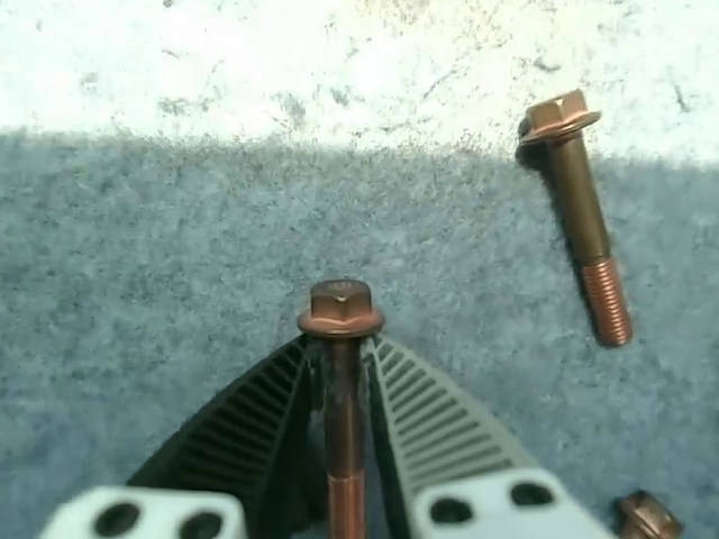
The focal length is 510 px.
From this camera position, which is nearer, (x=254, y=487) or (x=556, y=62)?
(x=254, y=487)

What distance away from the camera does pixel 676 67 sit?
0.147 meters

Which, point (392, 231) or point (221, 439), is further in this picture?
point (392, 231)

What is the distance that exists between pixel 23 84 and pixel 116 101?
0.084 feet

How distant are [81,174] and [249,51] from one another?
0.058 meters

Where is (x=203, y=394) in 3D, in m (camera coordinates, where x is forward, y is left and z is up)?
(0.151, 0.046, -0.037)

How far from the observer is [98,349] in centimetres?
14.8

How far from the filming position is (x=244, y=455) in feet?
0.291

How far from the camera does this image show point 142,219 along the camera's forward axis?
145mm

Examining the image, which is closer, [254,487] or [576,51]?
[254,487]

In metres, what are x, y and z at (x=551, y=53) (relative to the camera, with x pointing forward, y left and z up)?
(0.145, -0.055, 0.061)

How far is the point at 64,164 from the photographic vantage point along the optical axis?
0.142 meters

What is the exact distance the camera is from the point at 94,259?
0.145 metres

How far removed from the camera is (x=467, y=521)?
0.232ft

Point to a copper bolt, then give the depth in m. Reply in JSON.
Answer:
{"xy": [340, 309], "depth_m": 0.118}

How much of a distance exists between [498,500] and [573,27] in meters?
0.131

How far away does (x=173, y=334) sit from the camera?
0.487 ft

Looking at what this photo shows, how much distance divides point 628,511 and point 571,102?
123mm
